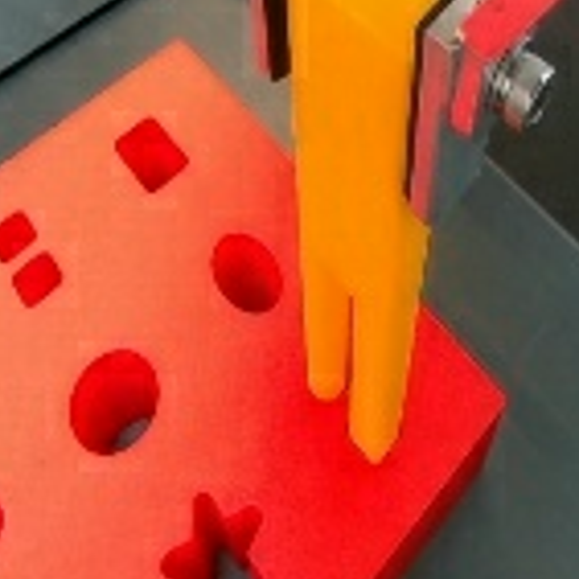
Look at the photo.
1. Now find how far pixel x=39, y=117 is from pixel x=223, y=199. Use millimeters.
roughly 164 mm
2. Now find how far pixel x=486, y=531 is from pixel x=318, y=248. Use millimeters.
roughly 156 mm
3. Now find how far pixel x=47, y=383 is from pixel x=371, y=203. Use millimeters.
roughly 175 mm
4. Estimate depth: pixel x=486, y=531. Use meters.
Around 0.282 m.
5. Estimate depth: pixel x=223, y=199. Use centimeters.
The camera is 30.6 cm from pixel x=223, y=199.
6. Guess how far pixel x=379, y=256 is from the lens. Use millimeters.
Maybe 157 mm.
